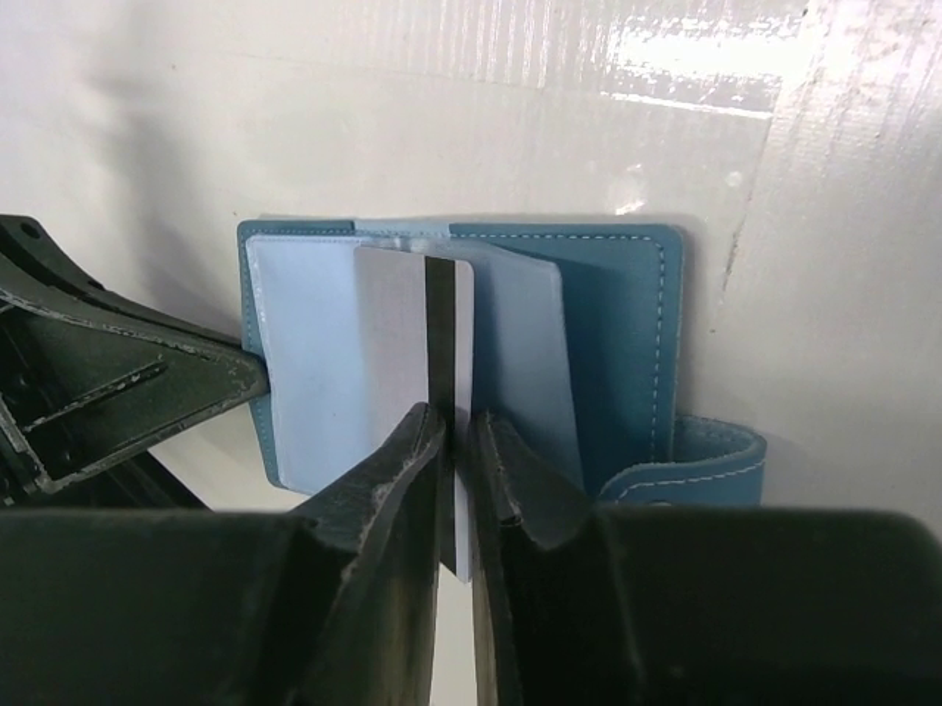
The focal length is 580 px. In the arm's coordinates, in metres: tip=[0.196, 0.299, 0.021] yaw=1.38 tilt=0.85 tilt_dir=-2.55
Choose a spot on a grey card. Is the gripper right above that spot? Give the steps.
Grey card: at (412, 331)
Going straight down, the gripper lands at: (460, 427)
Gap right in the image ~ -0.015 m
Gap up in the image ~ 0.024 m
Image right, in the arm's axes = (cos(yaw), sin(yaw)) = (cos(1.38), sin(1.38)) = (0.190, 0.982)
Image up, in the arm's axes = (-sin(yaw), cos(yaw)) = (-0.982, 0.190)
Move = gap right * image right + gap up * image up = -0.015 * (0.190, 0.982) + 0.024 * (-0.982, 0.190) = (-0.026, -0.010) m
Target = tip + move = (0.196, 0.299) + (-0.026, -0.010) = (0.170, 0.289) m
Distance to move = sqrt((-0.026)**2 + (-0.010)**2) = 0.028 m
Lined up (within 0.02 m)? 0.028 >= 0.02, so no
